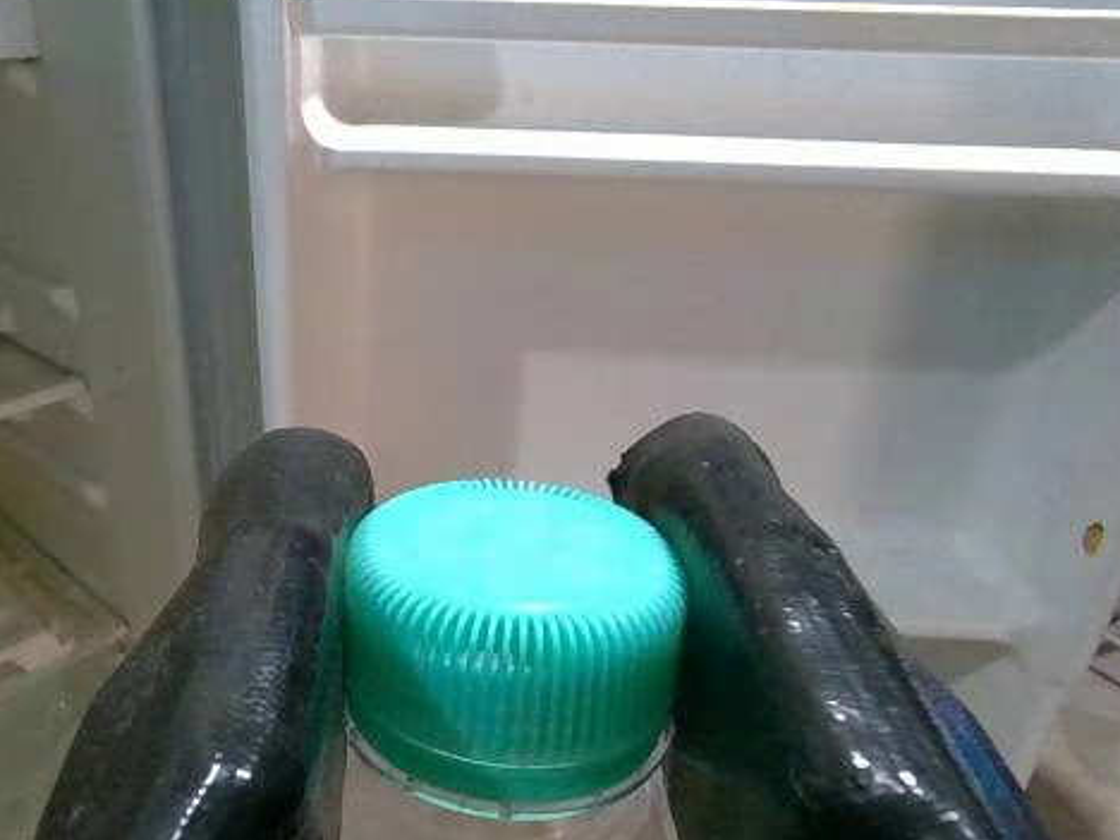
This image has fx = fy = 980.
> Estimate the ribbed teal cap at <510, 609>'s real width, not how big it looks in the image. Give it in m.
0.026m
